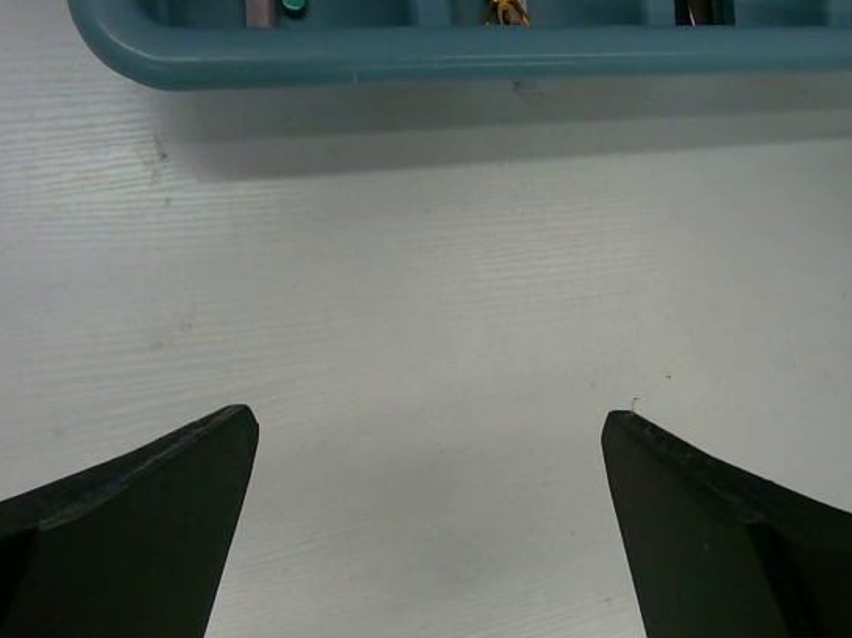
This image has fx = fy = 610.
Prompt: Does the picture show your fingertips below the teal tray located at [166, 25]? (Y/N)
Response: Y

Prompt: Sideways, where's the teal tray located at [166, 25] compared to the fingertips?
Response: left by 9.5 centimeters

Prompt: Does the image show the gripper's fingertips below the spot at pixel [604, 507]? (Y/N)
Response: N

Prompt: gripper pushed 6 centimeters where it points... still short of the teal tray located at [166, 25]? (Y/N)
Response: Y

